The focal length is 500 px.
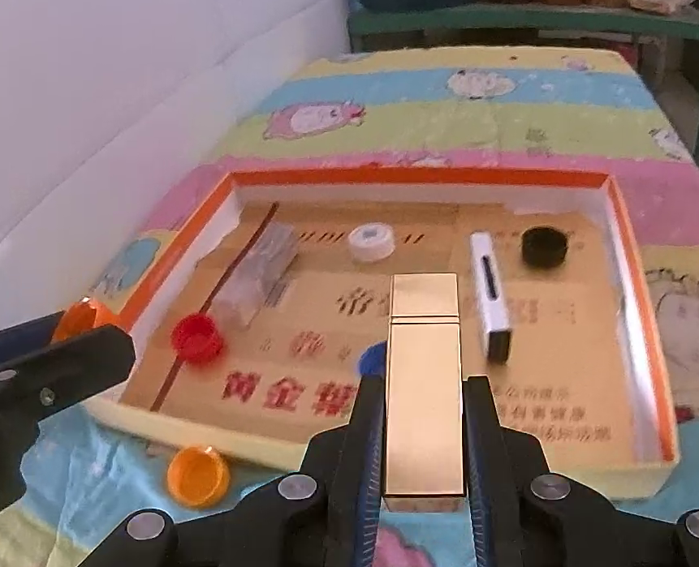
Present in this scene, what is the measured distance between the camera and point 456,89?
0.56 m

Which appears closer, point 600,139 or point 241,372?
point 241,372

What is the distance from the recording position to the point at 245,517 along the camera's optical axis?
0.07 metres

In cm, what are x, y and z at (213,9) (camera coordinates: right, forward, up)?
(-17.5, 52.4, 32.3)

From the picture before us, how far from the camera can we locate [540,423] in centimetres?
21.8

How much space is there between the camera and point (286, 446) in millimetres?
205

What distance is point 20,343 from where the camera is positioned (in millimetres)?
148

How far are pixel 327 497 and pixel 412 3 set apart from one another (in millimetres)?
1058

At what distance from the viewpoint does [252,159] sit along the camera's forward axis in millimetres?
493

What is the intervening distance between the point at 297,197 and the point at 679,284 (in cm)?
29.0

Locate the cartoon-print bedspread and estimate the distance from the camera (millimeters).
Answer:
(519, 102), 504 millimeters

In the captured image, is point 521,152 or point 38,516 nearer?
point 38,516

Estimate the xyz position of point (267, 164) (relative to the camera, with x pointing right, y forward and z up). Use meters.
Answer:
(-0.082, 0.477, 0.115)

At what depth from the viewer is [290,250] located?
335mm

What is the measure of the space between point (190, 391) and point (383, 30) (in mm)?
916

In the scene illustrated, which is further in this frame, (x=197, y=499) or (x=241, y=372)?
(x=241, y=372)

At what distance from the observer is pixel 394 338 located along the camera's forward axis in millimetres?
123

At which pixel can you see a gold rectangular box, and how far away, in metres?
(424, 394), 0.114 metres

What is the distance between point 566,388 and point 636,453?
50 mm
